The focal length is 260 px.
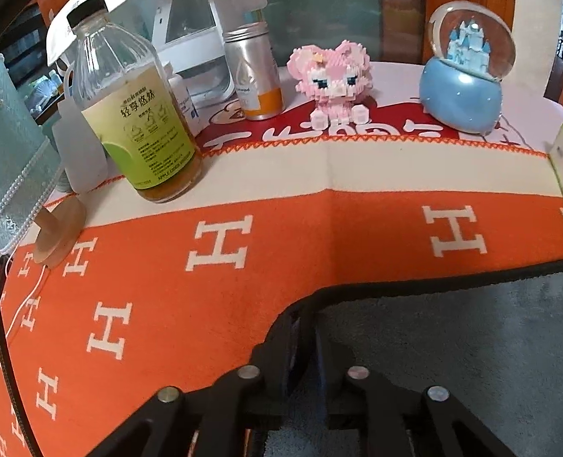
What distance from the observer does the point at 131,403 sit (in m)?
0.123

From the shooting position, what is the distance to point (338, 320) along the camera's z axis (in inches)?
5.10

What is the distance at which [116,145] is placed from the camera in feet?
0.536

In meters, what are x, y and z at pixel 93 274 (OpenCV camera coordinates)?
(-0.178, 0.037, 0.194)

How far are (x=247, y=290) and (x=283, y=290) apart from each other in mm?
23

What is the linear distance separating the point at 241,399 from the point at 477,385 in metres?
0.124

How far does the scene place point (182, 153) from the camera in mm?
203

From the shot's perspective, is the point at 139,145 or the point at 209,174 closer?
the point at 139,145

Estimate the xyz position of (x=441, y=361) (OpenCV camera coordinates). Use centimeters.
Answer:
(8.4, 6.8, 10.4)

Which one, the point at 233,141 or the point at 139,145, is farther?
the point at 233,141

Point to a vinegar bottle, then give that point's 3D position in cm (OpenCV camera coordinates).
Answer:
[139,110], at (-10.2, -8.7, 15.3)

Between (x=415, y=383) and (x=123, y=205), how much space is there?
0.295 metres

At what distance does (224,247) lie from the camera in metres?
0.182

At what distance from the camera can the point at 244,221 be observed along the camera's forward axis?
0.192 m

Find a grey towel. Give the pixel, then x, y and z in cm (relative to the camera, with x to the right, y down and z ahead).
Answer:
[468,343], at (10.3, 6.1, 10.5)

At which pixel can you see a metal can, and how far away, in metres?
[253,73], 0.239 metres

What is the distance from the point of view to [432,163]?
19.8 cm

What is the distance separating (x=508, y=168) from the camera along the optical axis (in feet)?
0.600

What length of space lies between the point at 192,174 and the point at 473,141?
0.935 feet

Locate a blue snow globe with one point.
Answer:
(464, 81)

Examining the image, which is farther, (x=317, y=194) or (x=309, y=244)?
(x=317, y=194)
